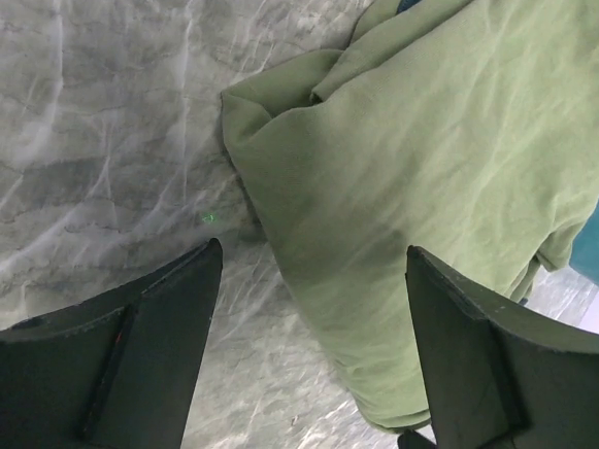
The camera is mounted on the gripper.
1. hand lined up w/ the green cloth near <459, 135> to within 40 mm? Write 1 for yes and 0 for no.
0
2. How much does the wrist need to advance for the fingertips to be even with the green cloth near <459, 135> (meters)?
0.045 m
